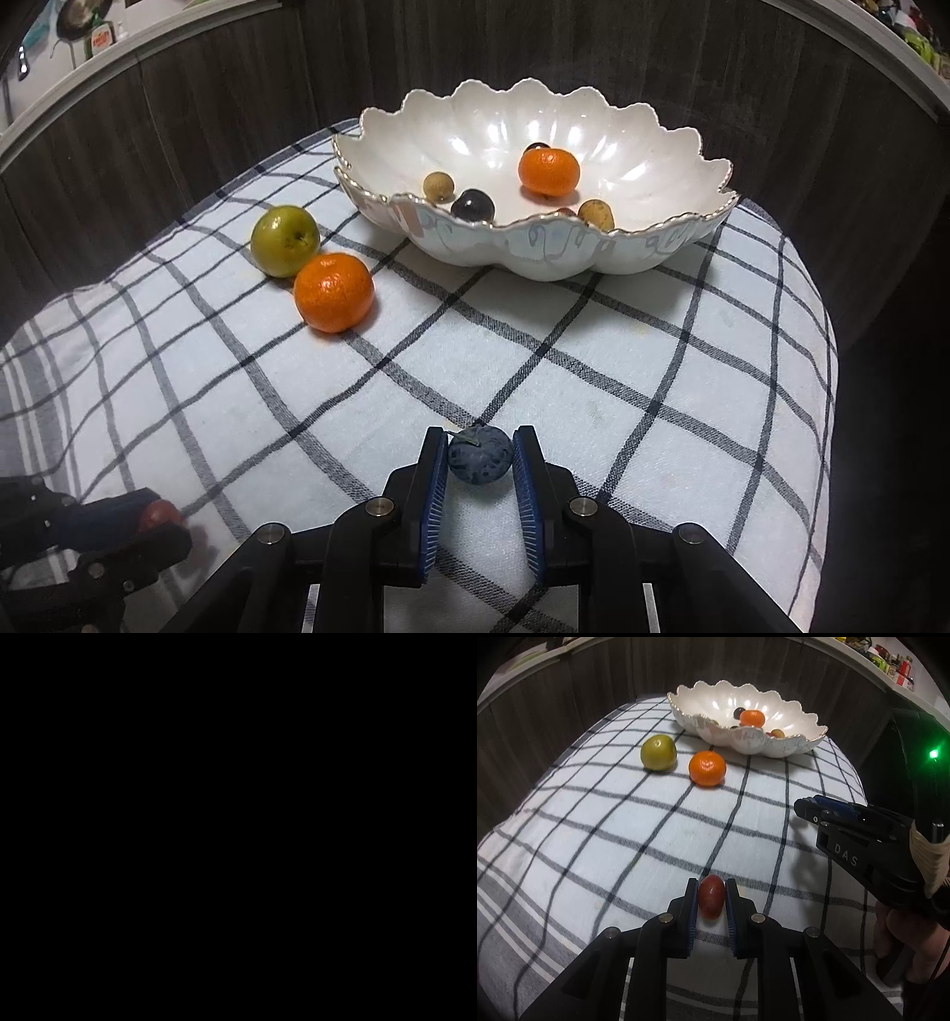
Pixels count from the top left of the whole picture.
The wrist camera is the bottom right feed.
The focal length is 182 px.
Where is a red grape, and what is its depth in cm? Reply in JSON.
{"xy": [711, 901], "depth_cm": 11.0}
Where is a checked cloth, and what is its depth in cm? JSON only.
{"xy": [624, 829], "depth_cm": 17.0}
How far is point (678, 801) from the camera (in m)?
0.196
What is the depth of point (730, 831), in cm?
18.1
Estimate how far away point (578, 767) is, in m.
0.214
